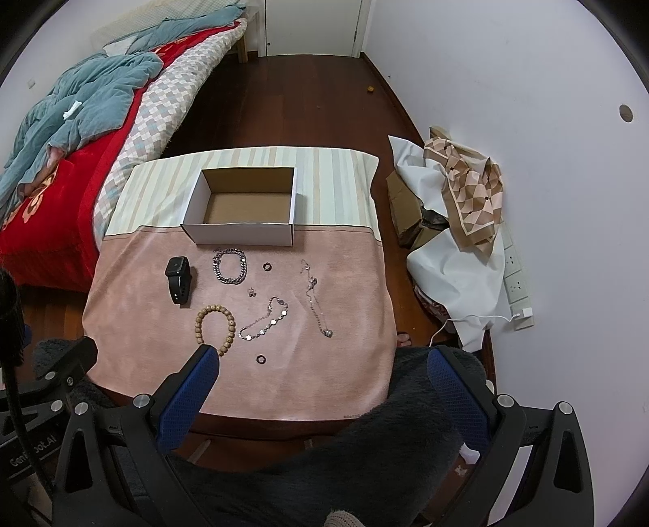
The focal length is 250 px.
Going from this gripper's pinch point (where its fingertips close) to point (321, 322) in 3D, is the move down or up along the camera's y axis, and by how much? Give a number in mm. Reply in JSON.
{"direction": "down", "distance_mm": 36}

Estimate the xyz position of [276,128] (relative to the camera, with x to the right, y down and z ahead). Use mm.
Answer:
(-250, -785, 1151)

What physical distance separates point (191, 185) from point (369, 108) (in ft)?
4.386

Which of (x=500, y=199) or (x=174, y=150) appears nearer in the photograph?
(x=500, y=199)

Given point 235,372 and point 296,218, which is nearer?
point 235,372

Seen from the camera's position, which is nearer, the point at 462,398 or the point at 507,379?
the point at 462,398

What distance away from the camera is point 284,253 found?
1.364 ft

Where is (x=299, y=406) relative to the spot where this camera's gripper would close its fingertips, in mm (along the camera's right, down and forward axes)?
(-35, 155, 202)

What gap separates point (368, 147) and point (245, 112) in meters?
0.753

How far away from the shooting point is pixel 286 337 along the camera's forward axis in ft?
1.206

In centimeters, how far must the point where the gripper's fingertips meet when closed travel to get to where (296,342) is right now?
24.8

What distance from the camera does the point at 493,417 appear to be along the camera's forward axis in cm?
5.7

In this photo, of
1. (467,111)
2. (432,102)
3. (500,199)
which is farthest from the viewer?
(432,102)

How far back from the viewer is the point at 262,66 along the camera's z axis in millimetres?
1475

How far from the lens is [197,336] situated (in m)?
0.349

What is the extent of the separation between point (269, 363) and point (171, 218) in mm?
336

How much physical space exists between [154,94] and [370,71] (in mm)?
1767

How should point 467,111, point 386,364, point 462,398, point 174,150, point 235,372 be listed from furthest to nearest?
point 174,150 → point 467,111 → point 386,364 → point 235,372 → point 462,398

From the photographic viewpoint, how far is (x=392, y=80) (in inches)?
50.60

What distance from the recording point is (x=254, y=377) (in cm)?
34.0

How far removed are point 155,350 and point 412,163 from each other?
3.244 feet

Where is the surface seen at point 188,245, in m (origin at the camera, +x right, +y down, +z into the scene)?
(-0.243, -0.054, 0.405)

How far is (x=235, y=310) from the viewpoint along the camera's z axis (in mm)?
374

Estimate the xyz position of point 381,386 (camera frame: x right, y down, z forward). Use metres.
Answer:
(0.089, 0.169, 0.351)

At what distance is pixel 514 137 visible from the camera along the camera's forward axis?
521 millimetres

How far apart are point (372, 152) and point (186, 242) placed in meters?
1.048

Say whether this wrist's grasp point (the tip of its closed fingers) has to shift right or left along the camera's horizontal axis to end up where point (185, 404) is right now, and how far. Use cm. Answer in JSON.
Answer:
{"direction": "left", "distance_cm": 5.2}
